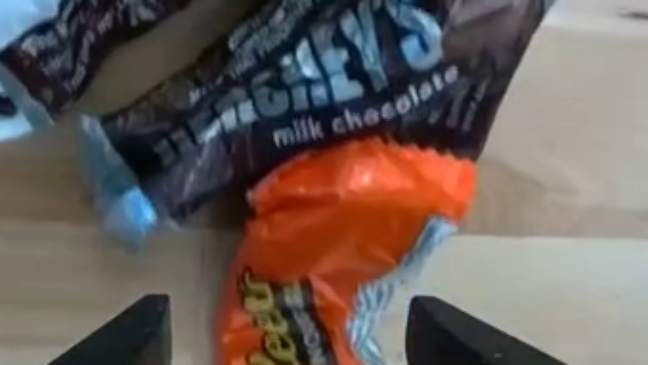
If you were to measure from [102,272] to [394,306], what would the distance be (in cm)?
6.3

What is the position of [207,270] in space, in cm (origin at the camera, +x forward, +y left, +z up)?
(11.9, 2.3, -1.7)

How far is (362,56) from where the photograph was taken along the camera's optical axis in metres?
0.095

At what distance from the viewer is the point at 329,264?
0.352 ft

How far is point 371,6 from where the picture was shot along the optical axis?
93 mm

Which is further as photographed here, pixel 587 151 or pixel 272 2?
pixel 587 151

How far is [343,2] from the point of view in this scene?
9.5cm

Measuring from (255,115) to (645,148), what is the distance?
9.1cm

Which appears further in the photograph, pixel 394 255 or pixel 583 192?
pixel 583 192

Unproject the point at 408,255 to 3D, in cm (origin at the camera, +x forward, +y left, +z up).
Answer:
(10.9, -1.4, -1.3)

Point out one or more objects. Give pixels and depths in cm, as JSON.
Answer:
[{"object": "orange-wrapped candy", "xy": [325, 306], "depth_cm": 11.2}]

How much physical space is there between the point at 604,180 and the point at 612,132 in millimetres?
11

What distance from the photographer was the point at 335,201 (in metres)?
0.102

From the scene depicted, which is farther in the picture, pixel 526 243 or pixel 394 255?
pixel 526 243

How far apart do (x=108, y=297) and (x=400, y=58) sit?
69mm

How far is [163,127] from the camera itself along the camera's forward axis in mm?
94

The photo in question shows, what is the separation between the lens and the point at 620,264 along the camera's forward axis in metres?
0.152

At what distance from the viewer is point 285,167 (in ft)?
0.334
